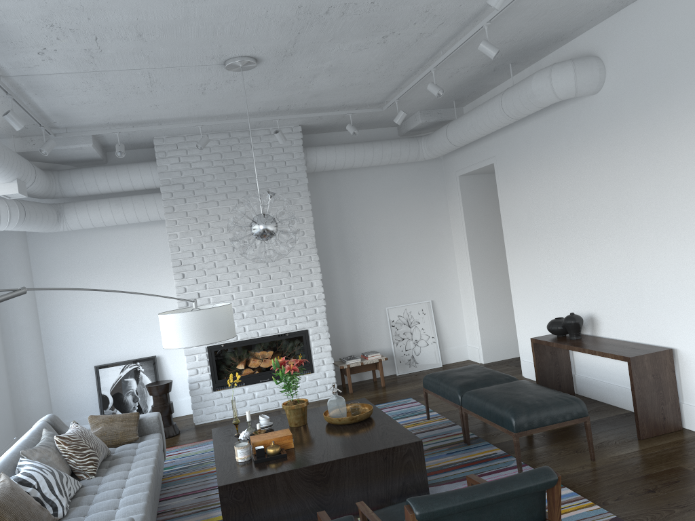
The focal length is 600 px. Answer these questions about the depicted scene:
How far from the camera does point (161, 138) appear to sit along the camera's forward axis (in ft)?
21.8

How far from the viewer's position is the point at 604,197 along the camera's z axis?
509 centimetres

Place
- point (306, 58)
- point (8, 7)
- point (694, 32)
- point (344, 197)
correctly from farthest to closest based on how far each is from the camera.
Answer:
point (344, 197)
point (306, 58)
point (694, 32)
point (8, 7)

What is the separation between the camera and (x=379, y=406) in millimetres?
6346

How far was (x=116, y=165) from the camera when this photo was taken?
6693mm

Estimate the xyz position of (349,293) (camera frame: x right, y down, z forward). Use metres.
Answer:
(0.03, 0.42, 7.75)

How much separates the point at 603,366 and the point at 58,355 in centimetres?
580

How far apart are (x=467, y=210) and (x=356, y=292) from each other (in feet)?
5.85

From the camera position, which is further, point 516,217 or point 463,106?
point 463,106

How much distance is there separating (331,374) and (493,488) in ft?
15.7

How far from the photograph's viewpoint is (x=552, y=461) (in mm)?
4273

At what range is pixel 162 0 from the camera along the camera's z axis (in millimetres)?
3390

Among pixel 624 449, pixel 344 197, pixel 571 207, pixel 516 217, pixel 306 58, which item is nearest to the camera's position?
pixel 624 449

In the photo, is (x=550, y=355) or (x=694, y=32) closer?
(x=694, y=32)

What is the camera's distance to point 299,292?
22.9 ft

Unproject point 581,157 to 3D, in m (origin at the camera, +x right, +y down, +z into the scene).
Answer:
(2.06, -0.91, 5.31)

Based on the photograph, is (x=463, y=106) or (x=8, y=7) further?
(x=463, y=106)

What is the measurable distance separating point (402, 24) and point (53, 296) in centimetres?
503

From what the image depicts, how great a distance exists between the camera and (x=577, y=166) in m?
5.38

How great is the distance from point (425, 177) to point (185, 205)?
3181 mm

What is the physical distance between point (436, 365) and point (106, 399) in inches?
160

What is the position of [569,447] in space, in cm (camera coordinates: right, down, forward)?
(166, 140, 450)

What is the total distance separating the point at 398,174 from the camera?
7947 millimetres
